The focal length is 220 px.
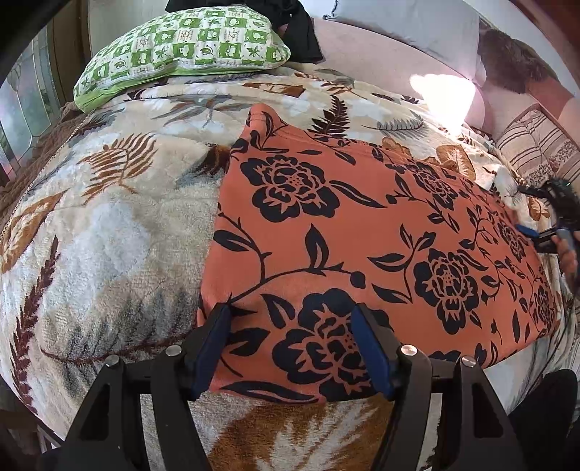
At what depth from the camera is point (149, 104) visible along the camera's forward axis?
0.285 m

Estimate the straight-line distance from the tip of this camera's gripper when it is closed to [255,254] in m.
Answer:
0.037

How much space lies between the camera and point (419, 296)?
0.438 feet

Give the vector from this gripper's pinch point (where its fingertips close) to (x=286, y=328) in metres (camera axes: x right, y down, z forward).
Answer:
(-0.001, 0.009, -0.014)

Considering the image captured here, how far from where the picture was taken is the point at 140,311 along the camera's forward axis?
0.121 m

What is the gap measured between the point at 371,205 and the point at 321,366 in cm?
12.9

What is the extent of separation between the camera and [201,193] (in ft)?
0.598

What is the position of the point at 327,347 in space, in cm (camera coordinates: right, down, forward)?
(2.1, 5.4, 11.1)

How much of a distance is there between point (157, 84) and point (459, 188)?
1.954ft

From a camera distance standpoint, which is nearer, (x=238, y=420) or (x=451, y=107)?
(x=238, y=420)

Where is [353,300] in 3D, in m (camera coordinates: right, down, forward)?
(0.039, 0.031, 0.128)

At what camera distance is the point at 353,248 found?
147 mm

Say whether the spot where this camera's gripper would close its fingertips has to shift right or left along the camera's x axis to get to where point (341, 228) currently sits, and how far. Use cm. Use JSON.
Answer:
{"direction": "right", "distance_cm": 3.7}

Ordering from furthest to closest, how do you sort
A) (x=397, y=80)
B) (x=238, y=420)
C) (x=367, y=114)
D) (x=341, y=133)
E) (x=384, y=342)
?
(x=397, y=80), (x=367, y=114), (x=341, y=133), (x=238, y=420), (x=384, y=342)

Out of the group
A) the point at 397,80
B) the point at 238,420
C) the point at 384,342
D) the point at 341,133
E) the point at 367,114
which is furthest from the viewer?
the point at 397,80

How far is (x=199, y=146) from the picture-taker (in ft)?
0.684

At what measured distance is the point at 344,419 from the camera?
0.107m

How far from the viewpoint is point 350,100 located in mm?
370

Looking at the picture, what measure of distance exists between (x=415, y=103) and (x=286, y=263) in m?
0.633

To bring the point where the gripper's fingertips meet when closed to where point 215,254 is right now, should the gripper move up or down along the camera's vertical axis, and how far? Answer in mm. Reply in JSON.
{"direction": "up", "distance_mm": 31}

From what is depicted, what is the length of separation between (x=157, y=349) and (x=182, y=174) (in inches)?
6.37

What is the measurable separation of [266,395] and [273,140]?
20.6 cm

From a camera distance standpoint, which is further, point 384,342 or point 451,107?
point 451,107

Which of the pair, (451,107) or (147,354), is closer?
(147,354)

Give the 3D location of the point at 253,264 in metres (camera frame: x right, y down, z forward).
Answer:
(-0.021, 0.009, 0.130)

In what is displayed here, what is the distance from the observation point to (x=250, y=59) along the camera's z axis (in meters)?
0.323
